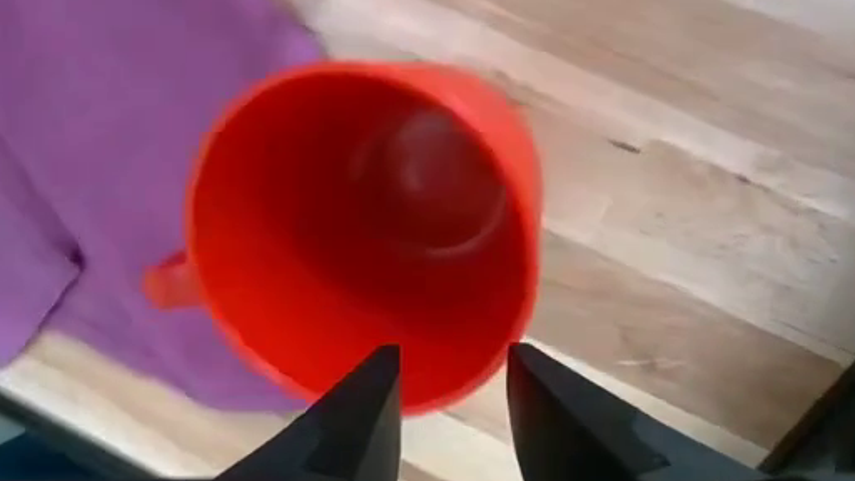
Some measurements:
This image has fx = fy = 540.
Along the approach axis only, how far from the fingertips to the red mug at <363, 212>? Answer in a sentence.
The gripper's remaining advance to be level with the red mug at <363, 212> is 9.8 centimetres.
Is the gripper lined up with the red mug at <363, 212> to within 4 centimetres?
Yes.
